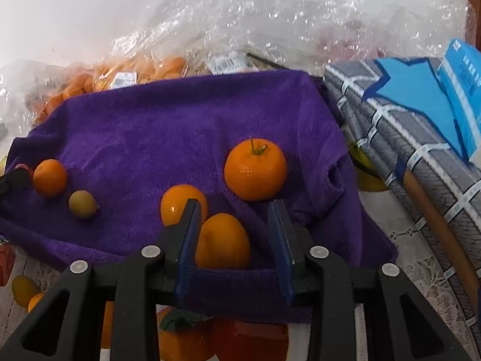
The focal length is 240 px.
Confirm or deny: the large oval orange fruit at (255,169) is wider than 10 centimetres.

nope

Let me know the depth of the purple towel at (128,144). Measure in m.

Approximately 0.237 metres.

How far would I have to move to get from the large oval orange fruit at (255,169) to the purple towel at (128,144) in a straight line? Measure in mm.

It's about 153 millimetres.

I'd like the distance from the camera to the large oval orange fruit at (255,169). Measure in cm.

Its depth is about 15.0 centimetres.

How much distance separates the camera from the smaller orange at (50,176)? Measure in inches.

I'd estimate 7.1 inches.

